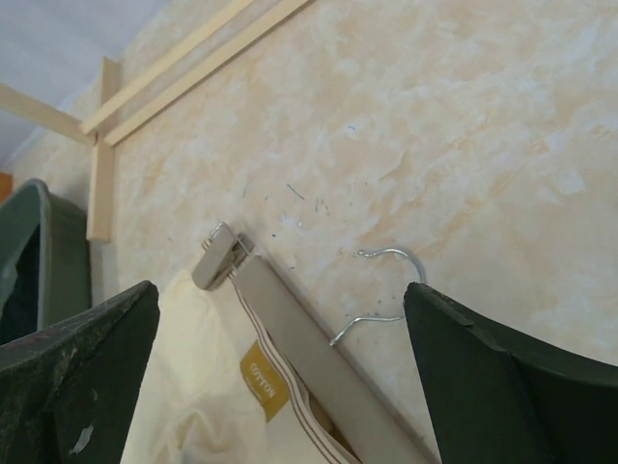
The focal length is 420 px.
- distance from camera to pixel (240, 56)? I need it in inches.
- 16.7 in
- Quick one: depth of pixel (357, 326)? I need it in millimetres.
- 277 mm
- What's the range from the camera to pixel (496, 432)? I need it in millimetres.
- 86 mm
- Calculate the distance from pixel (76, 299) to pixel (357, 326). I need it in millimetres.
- 328 mm
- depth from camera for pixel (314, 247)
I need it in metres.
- 0.312 m
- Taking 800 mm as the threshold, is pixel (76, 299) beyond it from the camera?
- No
